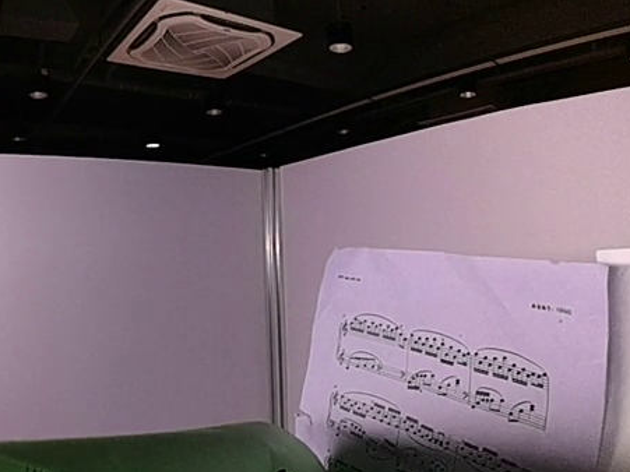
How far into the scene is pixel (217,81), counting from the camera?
149.4 inches
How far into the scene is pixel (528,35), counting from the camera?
111.9 inches
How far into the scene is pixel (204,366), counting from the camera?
37.5 inches
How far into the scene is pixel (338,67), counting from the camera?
146.0 inches
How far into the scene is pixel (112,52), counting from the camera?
104.7 inches
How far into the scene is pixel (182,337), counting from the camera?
36.3 inches
